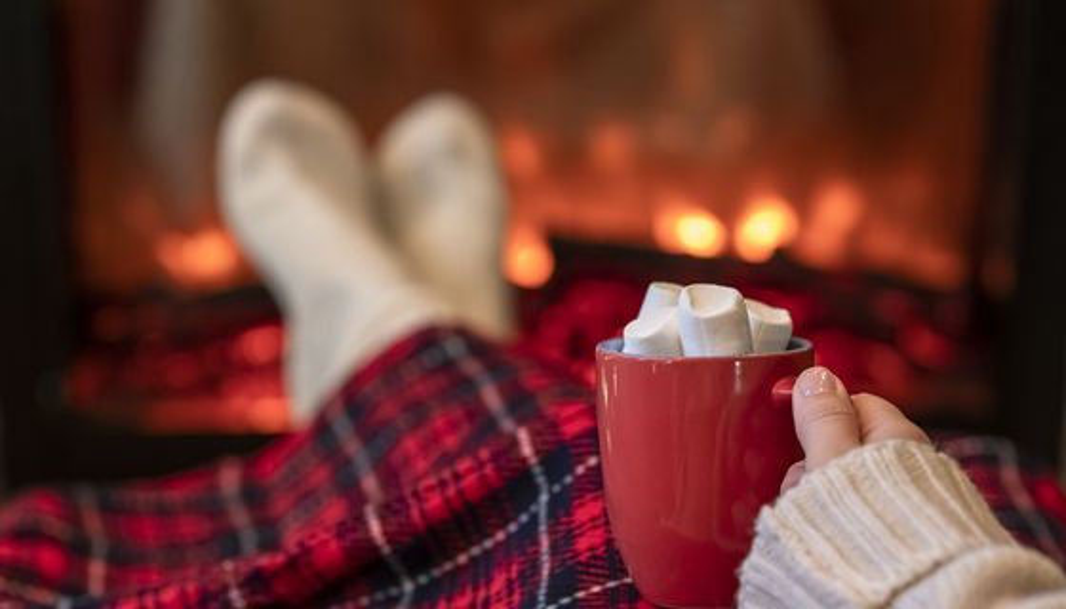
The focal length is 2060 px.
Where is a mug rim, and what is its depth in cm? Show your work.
Location: (617, 353)
Opposite edges: (596, 353), (813, 349)
Apparent size = sqrt((813 - 596)**2 + (353 - 349)**2) = 217 px
Actual size ~ 7.9 cm
Depth = focal length * actual size / apparent size = 2060 * 7.9 / 217 = 75.0 cm
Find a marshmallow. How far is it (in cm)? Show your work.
Location: (712, 322)
Opposite edges: (682, 290), (745, 353)
Apparent size = sqrt((745 - 682)**2 + (353 - 290)**2) = 89 px
Actual size ~ 3.1 cm
Depth = focal length * actual size / apparent size = 2060 * 3.1 / 89 = 71.8 cm
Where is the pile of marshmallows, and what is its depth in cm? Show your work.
Location: (705, 324)
Opposite edges: (627, 324), (790, 326)
Apparent size = sqrt((790 - 627)**2 + (326 - 324)**2) = 163 px
Actual size ~ 5.7 cm
Depth = focal length * actual size / apparent size = 2060 * 5.7 / 163 = 72.0 cm
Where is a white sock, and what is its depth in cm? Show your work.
Location: (315, 235)
Opposite edges: (261, 82), (356, 364)
Apparent size = sqrt((356 - 261)**2 + (364 - 82)**2) = 298 px
Actual size ~ 24.6 cm
Depth = focal length * actual size / apparent size = 2060 * 24.6 / 298 = 170.1 cm
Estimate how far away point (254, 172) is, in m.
1.777
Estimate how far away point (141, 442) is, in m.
1.980
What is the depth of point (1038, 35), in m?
1.820
